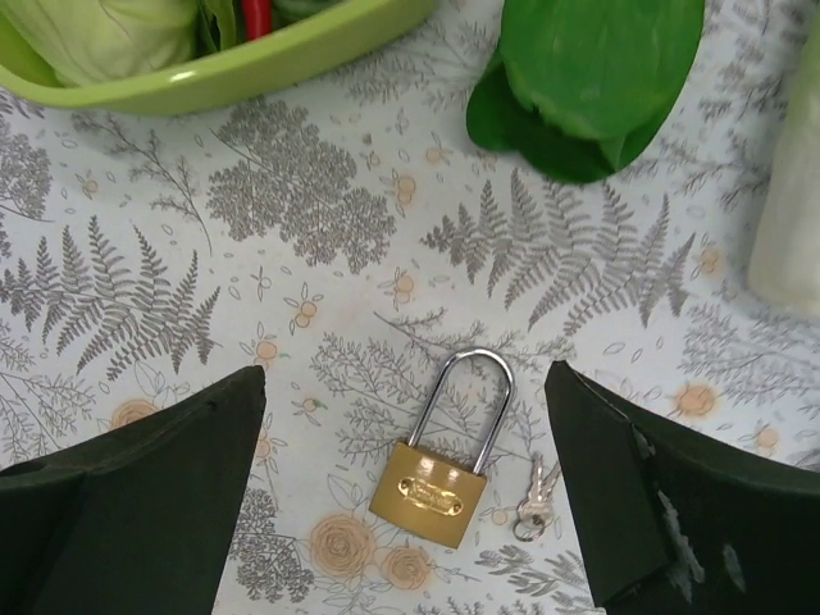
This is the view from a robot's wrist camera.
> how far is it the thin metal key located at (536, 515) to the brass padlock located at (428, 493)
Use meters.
0.066 m.
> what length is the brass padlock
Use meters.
0.114 m.
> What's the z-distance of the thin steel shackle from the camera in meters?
0.293 m.
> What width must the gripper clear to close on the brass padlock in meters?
0.046 m.
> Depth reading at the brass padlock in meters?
0.286 m.
